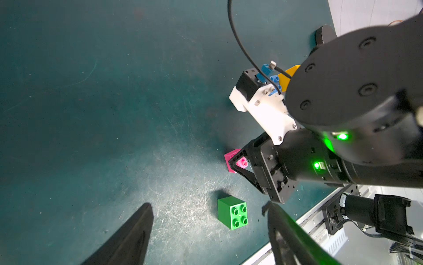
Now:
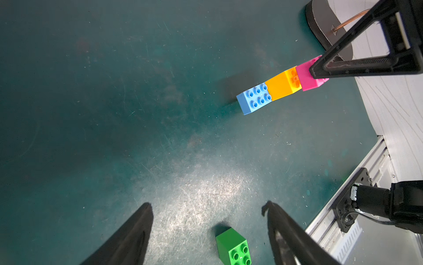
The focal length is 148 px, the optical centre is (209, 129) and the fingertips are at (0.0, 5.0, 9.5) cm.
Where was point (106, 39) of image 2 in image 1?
[156, 14]
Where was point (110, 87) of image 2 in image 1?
[153, 50]
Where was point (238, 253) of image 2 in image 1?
[238, 210]
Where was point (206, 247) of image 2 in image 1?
[209, 206]
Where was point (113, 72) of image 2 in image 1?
[157, 39]
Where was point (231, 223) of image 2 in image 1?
[232, 192]
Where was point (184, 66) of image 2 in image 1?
[212, 51]
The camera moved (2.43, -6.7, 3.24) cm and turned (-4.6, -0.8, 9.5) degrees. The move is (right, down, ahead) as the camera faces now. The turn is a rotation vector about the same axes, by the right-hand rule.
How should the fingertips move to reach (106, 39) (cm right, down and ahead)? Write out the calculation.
In image 1: (156, 14)
Lens distortion: small, but non-square pixels can throw off triangulation
Depth ≈ 19.9 cm
Right of the camera ≈ -13.8 cm
Down from the camera ≈ -11.3 cm
From the fingertips = (right, down, depth) - fingertips = (-13.8, -11.3, 19.9) - (0.0, 5.0, 9.5) = (-13.8, -16.3, 10.4) cm
Between the fingers? no
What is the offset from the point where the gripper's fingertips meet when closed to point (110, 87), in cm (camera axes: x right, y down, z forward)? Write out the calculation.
In image 1: (153, 50)
Lens distortion: small, but non-square pixels can throw off triangulation
Depth ≈ 19.3 cm
Right of the camera ≈ -13.0 cm
Down from the camera ≈ -5.1 cm
From the fingertips = (right, down, depth) - fingertips = (-13.0, -5.1, 19.3) - (0.0, 5.0, 9.5) = (-13.0, -10.1, 9.8) cm
Between the fingers? no
